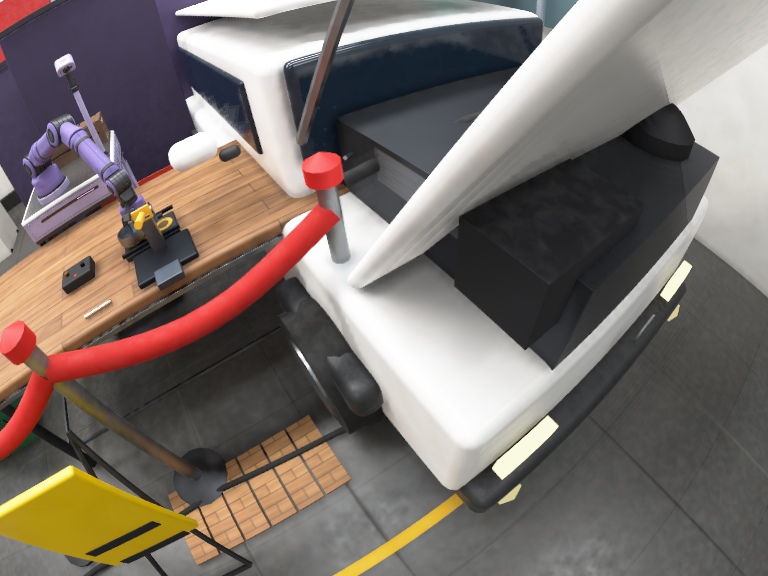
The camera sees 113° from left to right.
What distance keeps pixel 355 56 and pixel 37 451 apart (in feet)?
8.451

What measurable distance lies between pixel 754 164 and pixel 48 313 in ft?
12.104

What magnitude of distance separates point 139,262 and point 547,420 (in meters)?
1.456

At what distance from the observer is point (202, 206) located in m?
1.417

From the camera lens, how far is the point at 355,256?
1.164 m

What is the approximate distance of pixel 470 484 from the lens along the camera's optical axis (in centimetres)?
110.8

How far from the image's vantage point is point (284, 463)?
1482mm

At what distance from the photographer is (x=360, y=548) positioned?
1.248 m

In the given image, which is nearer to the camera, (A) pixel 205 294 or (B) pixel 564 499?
(B) pixel 564 499

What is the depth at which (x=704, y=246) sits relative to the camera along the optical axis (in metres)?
2.120

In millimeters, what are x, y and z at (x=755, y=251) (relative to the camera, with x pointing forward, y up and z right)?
(1757, 244, 2482)

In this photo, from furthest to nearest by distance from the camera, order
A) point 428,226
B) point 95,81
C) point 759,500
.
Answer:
point 95,81 → point 759,500 → point 428,226

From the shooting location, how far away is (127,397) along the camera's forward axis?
1727 mm

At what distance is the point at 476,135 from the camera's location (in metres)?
0.384

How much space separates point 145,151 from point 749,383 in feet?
13.074

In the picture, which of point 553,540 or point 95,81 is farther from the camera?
point 95,81

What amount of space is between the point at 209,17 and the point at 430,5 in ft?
5.809

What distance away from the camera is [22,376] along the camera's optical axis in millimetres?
929

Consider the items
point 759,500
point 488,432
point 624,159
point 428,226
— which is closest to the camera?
point 428,226

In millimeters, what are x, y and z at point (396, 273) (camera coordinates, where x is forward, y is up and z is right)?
(1106, 41, 35)

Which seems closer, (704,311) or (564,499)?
(564,499)

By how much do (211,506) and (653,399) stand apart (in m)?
2.054

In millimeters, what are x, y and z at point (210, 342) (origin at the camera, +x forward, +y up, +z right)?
(1939, -292, -931)
